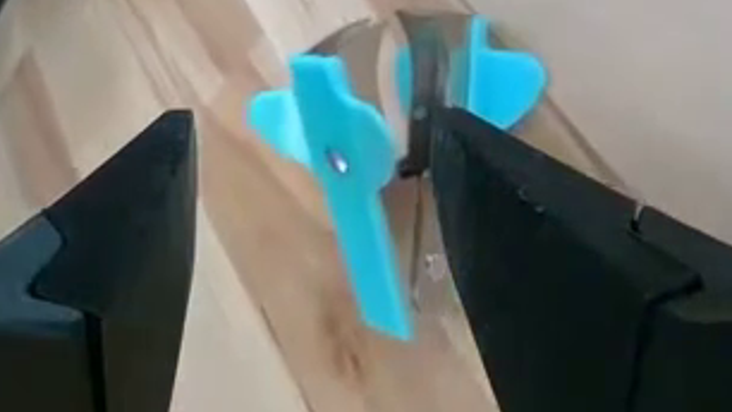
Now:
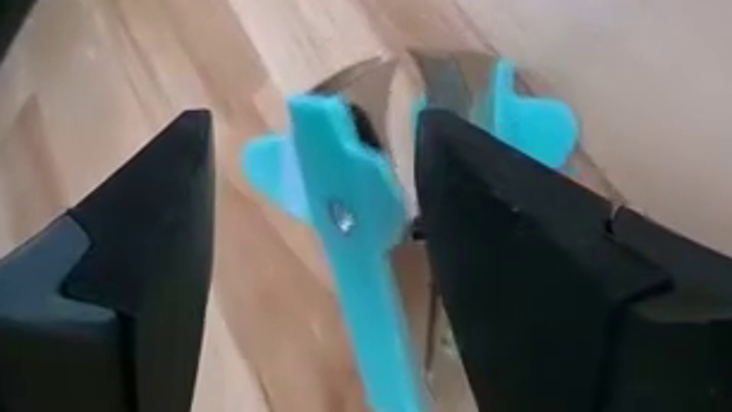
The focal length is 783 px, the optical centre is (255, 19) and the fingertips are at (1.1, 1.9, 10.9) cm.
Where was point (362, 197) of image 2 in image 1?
[357, 143]
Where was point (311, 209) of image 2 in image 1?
[311, 156]
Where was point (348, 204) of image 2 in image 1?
[343, 150]
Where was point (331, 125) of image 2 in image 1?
[328, 82]
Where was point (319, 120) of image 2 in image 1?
[317, 78]
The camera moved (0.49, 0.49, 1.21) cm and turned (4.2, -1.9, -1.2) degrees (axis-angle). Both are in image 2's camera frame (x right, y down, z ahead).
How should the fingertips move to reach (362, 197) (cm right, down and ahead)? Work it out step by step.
Match in image 1: (357, 143)
Lens distortion: small
Corrected for the turn = (357, 143) rotated by (-4.2, 1.9, 1.2) degrees = (382, 206)
Parallax in x = 382 - 362 = 20 px
Pixels from centre = 382 - 255 = 127 px
Depth = (focal length × move right - pixels from centre × move ahead) / parallax = (783 × 0.49 - 127 × 1.21) / 20 = (383.67 - 153.67) / 20 = 230 / 20 = 11.5 cm
Right of the camera = (x - centre x) × depth / focal length = (362 - 255) × 11.5 / 783 = 1.6 cm
Down from the camera = (y - centre y) × depth / focal length = (197 - 19) × 11.5 / 783 = 2.6 cm
Offset = (right, down, depth) - fingertips = (1.6, 2.6, 11.5) - (1.1, 1.9, 10.9) = (0.5, 0.7, 0.6) cm
Between the fingers? yes
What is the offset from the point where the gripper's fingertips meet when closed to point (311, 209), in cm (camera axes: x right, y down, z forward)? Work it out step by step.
Match in image 1: (311, 156)
Lens distortion: small
Corrected for the turn = (311, 156) rotated by (-4.2, 1.9, 1.2) degrees = (335, 218)
Parallax in x = 335 - 311 = 24 px
Pixels from centre = 335 - 255 = 80 px
Depth = (focal length × move right - pixels from centre × move ahead) / parallax = (783 × 0.49 - 80 × 1.21) / 24 = (383.67 - 96.8) / 24 = 286.87 / 24 = 12.0 cm
Right of the camera = (x - centre x) × depth / focal length = (311 - 255) × 12.0 / 783 = 0.9 cm
Down from the camera = (y - centre y) × depth / focal length = (209 - 19) × 12.0 / 783 = 2.9 cm
Offset = (right, down, depth) - fingertips = (0.9, 2.9, 12.0) - (1.1, 1.9, 10.9) = (-0.2, 1.0, 1.1) cm
Between the fingers? maybe
